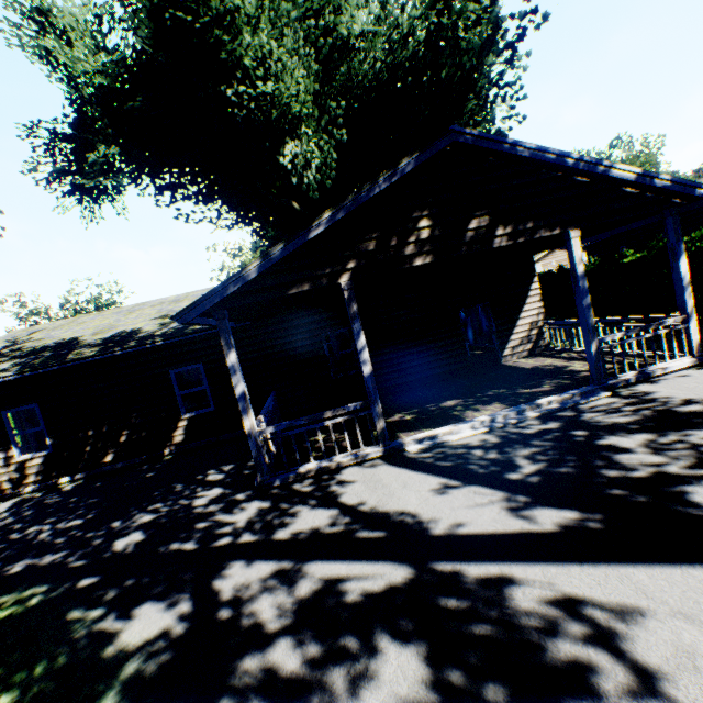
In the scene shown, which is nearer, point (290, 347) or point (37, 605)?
point (37, 605)

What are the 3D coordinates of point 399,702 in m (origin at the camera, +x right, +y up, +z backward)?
(0.35, -2.60, -2.60)

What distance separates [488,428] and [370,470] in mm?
2522

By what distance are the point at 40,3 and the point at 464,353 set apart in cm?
2692

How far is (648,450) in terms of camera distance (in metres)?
5.09

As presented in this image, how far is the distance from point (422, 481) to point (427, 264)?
424cm

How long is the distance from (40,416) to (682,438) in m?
15.6

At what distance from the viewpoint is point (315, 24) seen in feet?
52.6

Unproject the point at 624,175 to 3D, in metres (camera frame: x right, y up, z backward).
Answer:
(5.45, 3.52, -7.01)

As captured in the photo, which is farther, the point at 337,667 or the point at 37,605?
the point at 37,605

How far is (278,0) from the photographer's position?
13039 mm

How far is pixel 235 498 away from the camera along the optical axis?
6898 mm

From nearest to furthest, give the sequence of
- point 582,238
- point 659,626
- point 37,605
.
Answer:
point 659,626 → point 37,605 → point 582,238

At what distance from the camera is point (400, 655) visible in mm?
2957

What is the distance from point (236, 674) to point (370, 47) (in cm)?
2261

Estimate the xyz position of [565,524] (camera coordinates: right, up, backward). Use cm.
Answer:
(244, -198, -402)

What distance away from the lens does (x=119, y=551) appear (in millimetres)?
5875

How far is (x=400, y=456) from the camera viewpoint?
22.9ft

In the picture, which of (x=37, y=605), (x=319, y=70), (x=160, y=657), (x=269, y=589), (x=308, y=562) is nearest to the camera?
(x=160, y=657)

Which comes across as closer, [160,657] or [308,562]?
[160,657]

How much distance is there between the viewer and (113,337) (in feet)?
36.5

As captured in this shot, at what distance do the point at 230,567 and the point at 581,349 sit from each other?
1163cm

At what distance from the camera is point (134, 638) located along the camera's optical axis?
3861 millimetres
